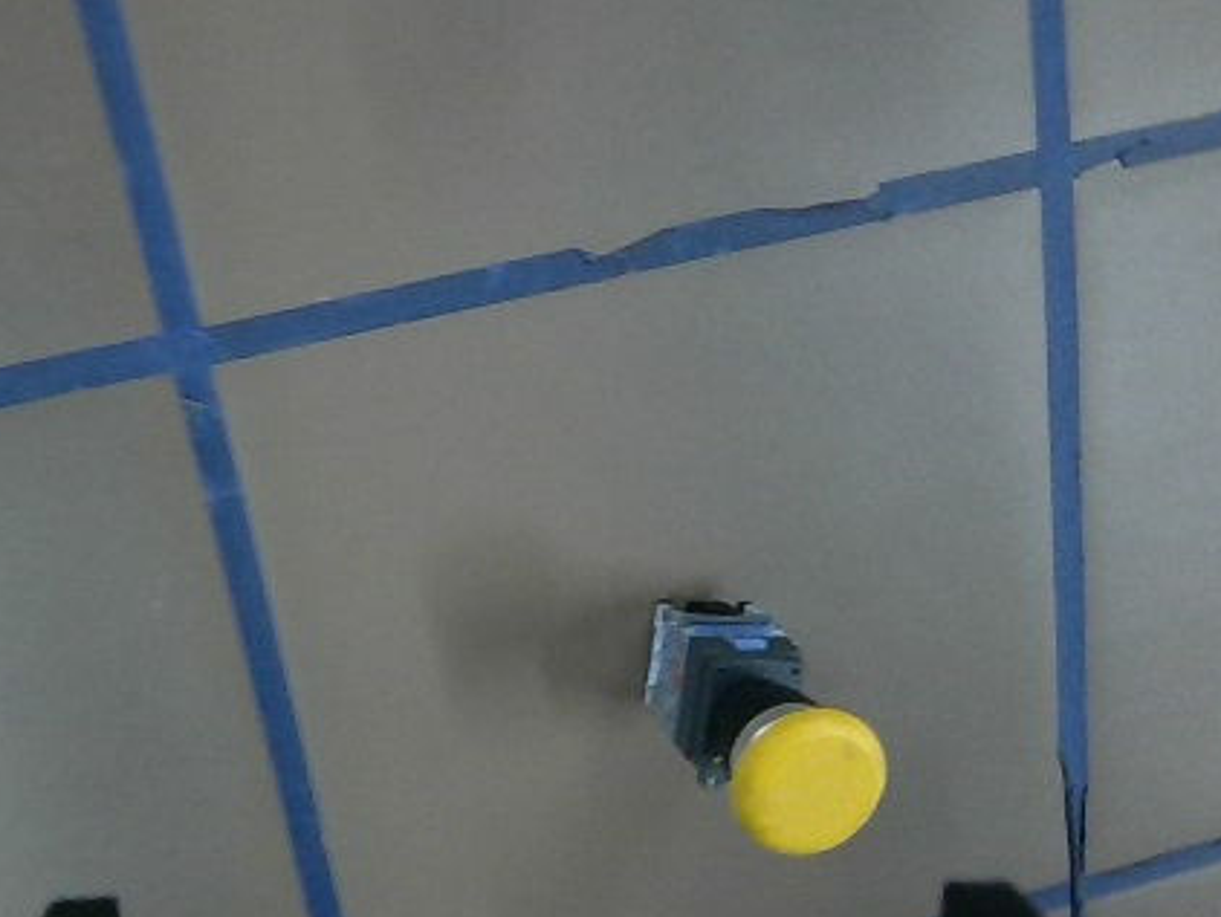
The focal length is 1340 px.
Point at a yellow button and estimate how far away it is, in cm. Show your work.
Location: (811, 770)
Edge pixels: (753, 837), (866, 724)
Apparent size = sqrt((866 - 753)**2 + (837 - 724)**2) = 160 px
Actual size ~ 3.8 cm
Distance = focal length * actual size / apparent size = 1340 * 3.8 / 160 = 31.8 cm
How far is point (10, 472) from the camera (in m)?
0.341
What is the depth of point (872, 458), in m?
0.382
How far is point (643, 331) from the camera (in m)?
0.359
